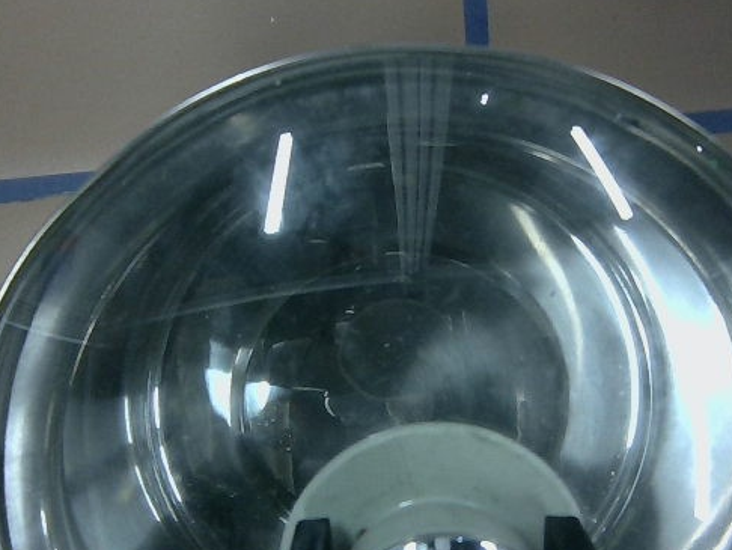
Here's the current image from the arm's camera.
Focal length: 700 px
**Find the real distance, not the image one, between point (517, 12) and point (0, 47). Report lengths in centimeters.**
21.5

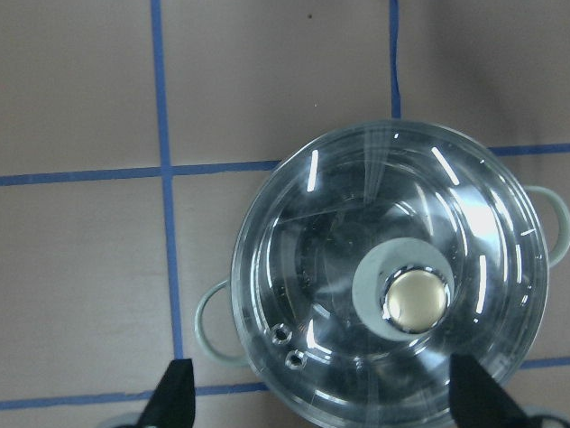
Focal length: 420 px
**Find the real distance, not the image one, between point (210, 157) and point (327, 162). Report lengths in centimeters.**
15.6

